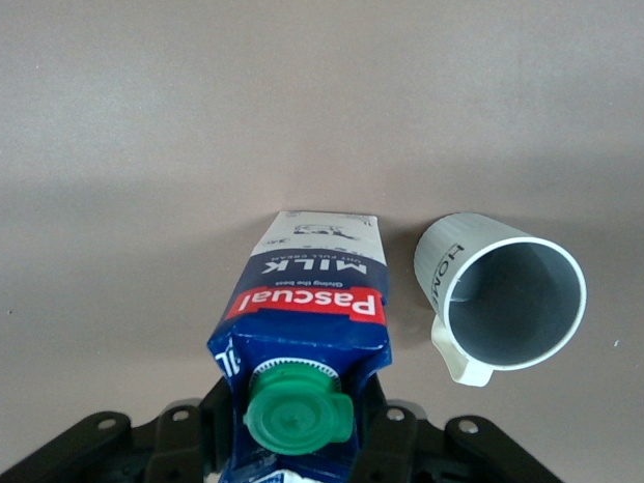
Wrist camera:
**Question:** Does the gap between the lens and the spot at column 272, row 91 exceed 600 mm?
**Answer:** no

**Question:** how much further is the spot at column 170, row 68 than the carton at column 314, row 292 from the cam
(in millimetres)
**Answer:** 130

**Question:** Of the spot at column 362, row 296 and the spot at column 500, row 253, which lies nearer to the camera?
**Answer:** spot at column 362, row 296

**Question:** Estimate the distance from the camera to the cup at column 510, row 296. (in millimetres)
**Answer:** 292

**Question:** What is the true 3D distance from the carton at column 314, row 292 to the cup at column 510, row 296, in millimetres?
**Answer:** 197

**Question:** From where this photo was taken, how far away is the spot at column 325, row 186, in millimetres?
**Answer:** 306

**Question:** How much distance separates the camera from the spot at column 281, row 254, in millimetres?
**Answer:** 195

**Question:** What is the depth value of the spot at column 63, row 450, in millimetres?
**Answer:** 98

